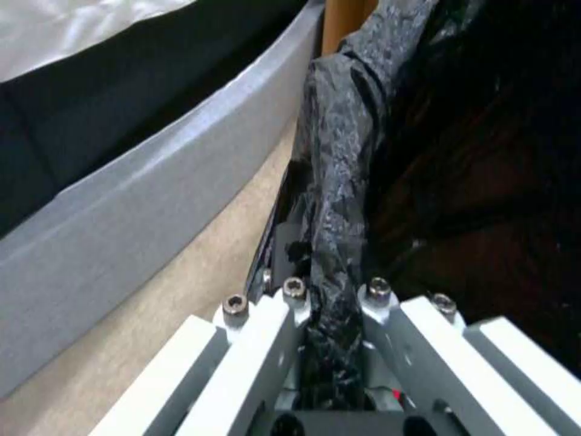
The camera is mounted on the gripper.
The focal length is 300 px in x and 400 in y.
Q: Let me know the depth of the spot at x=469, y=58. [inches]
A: 6.4in
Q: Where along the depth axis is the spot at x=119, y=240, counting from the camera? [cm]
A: 46.4cm
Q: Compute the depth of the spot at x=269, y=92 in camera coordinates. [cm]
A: 65.0cm
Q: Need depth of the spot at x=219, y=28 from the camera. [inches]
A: 20.9in
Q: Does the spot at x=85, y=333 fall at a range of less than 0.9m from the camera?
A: yes
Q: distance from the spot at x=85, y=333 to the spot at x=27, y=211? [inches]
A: 7.5in
